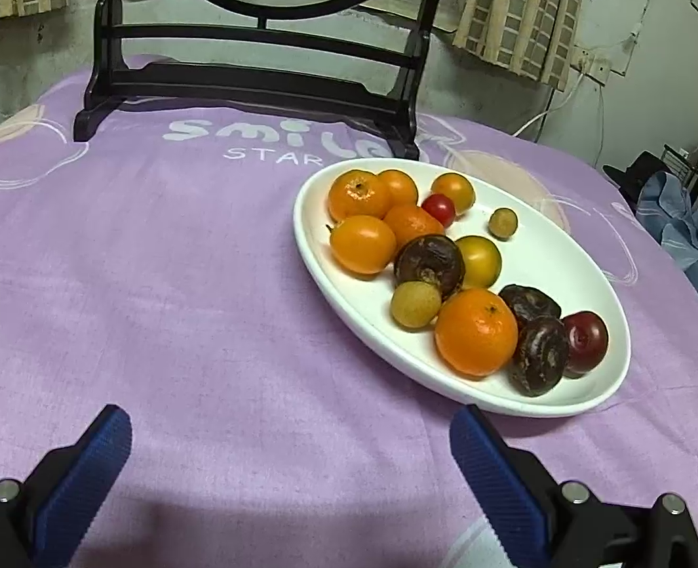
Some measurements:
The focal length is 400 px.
- Does the photo show a white oval plate? Return JSON.
- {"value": true}
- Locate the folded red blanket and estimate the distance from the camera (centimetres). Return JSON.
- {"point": null, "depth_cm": null}
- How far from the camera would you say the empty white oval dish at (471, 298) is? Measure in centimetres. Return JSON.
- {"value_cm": null}
- camera to the deep red plum distance pls
Measure in centimetres. Return JSON.
- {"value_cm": 20.9}
